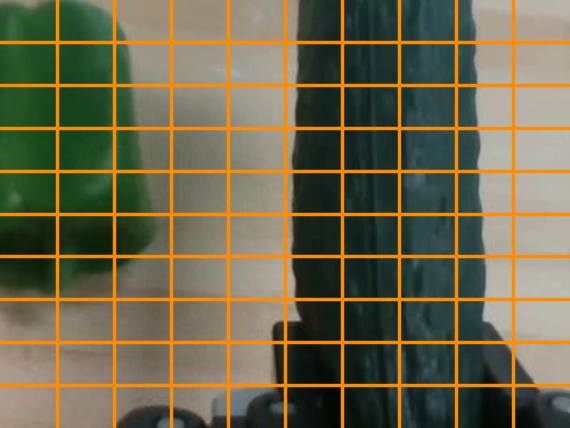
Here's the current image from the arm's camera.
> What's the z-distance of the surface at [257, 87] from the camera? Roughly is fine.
Somewhere near 348mm.
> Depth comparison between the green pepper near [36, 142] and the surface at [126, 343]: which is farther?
The surface at [126, 343] is the more distant one.
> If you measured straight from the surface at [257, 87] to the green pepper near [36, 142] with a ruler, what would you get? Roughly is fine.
95mm
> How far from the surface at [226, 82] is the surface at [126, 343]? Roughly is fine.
Looks like 98mm.
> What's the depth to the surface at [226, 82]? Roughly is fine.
Approximately 347mm.
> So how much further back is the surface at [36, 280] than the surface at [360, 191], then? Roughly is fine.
The gap is 161mm.
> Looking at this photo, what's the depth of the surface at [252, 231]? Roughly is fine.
Approximately 335mm.
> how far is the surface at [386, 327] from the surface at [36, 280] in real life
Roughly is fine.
Roughly 191mm.
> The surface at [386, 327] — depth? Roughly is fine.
Depth: 146mm.
